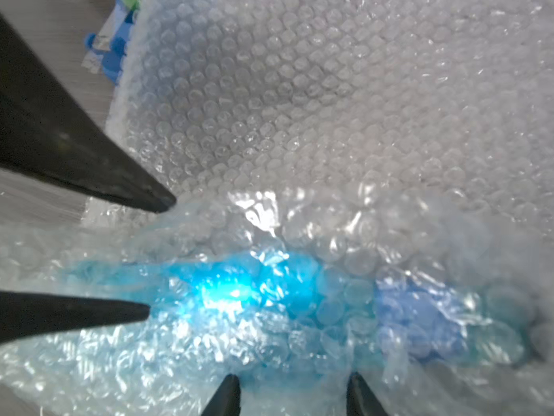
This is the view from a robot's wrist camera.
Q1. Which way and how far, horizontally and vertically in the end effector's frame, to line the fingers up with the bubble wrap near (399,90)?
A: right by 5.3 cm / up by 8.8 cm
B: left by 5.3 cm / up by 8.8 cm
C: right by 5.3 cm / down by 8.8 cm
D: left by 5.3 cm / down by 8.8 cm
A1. A

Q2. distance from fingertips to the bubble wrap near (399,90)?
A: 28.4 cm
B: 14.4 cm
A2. B

